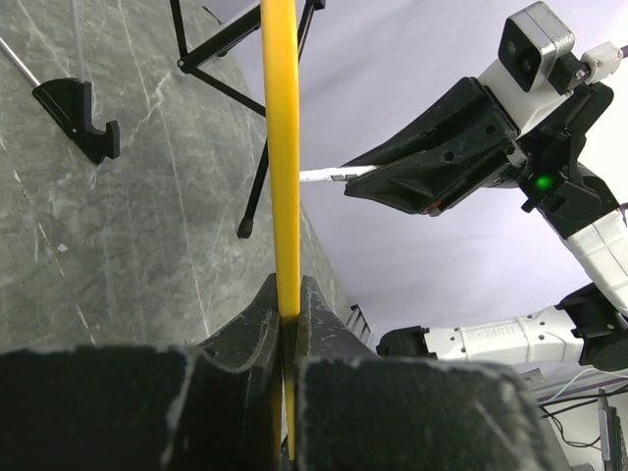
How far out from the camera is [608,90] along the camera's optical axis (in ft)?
1.04

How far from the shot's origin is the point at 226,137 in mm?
610

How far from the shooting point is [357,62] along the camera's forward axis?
0.79 metres

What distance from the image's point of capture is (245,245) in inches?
20.51

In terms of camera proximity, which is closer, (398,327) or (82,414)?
(82,414)

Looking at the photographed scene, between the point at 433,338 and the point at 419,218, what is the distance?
0.33 metres

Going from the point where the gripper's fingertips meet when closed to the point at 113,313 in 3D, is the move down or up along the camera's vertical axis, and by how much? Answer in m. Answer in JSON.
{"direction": "down", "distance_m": 0.039}

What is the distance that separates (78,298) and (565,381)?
819 millimetres

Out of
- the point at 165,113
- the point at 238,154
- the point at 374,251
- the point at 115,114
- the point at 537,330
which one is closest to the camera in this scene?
the point at 115,114

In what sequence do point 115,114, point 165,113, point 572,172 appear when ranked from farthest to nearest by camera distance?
1. point 165,113
2. point 115,114
3. point 572,172

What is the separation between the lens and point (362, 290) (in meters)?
0.86

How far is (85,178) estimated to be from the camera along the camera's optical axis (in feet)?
1.04

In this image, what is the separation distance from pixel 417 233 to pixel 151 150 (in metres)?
0.57

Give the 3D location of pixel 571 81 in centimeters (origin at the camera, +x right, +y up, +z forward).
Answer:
(16.6, 10.0, 24.3)

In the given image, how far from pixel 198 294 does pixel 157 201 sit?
0.10 meters

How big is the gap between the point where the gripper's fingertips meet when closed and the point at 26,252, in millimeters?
203

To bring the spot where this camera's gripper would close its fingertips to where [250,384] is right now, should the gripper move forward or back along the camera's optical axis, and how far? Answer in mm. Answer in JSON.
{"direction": "back", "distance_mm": 99}

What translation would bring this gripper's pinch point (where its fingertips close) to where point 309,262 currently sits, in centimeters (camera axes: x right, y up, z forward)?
(0.0, -2.8, 57.5)

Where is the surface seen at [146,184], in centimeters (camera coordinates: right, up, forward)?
(-16.6, 5.3, 38.3)

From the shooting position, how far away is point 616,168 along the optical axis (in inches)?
26.10

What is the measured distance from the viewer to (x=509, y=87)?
275 mm

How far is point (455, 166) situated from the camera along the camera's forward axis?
29.2 centimetres

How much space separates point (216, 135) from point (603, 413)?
77.1 centimetres

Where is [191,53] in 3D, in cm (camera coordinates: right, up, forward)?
(-16.2, 24.7, 51.1)

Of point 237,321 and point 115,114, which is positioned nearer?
point 237,321

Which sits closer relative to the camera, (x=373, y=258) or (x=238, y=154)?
(x=238, y=154)

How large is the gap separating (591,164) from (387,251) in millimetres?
402
